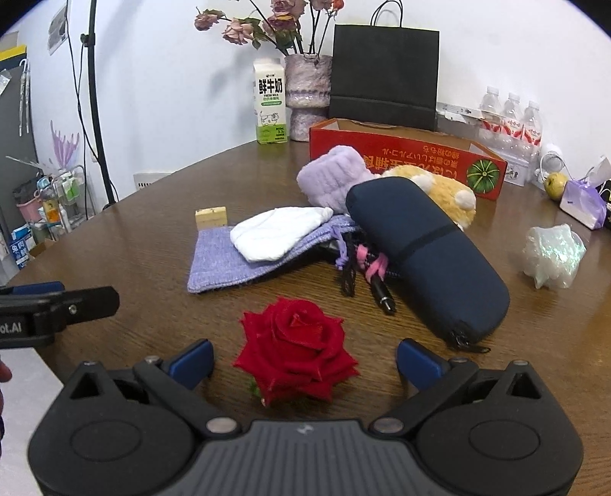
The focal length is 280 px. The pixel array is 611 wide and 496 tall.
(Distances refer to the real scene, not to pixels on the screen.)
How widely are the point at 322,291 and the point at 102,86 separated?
155.4 cm

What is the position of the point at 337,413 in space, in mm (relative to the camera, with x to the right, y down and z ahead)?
(16, 68, 128)

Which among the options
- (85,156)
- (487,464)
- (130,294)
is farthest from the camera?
(85,156)

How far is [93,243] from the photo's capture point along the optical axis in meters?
0.270

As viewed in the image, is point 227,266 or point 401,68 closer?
point 227,266

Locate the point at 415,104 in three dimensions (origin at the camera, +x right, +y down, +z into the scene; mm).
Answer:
(249, -389, 526)

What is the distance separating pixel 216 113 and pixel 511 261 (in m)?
0.960

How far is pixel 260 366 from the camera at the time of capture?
0.125 meters

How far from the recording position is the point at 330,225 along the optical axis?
0.693 feet

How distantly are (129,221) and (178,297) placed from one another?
0.640 feet

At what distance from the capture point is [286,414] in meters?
0.128

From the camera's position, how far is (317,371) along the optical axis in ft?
0.394

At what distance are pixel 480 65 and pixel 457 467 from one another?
83.7 cm

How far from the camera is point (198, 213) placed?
0.265 m

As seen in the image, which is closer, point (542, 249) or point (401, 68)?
point (542, 249)

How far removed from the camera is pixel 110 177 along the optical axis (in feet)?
3.971

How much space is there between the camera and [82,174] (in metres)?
1.207

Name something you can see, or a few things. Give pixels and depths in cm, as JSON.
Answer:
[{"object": "milk carton", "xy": [270, 107], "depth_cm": 61.6}, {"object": "red fabric rose", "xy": [297, 347], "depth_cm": 12.5}, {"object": "white folded cloth", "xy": [279, 233], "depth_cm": 22.1}, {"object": "open red cardboard box", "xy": [401, 153], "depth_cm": 39.1}, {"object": "black paper bag", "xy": [386, 73], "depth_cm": 51.0}, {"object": "lilac headband", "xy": [330, 179], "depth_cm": 25.1}]
